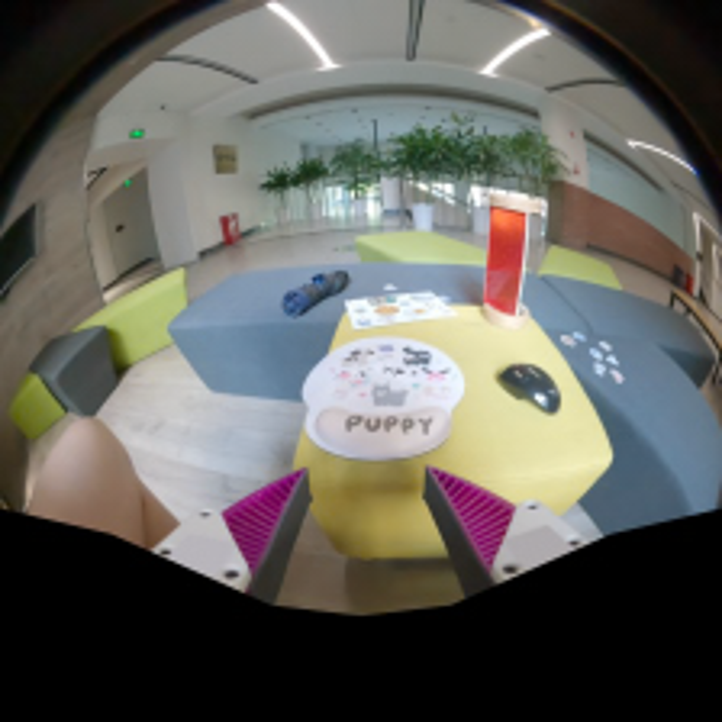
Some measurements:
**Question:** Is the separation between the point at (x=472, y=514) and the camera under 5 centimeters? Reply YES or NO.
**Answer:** NO

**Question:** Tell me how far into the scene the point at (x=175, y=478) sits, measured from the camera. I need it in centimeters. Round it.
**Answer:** 71 centimeters

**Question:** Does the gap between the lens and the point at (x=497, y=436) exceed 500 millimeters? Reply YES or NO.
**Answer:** NO

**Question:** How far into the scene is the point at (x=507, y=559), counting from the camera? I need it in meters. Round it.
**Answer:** 0.06 meters

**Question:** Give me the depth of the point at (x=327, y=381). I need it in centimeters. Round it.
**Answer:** 40 centimeters

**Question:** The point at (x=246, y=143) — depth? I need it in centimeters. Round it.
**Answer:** 428 centimeters

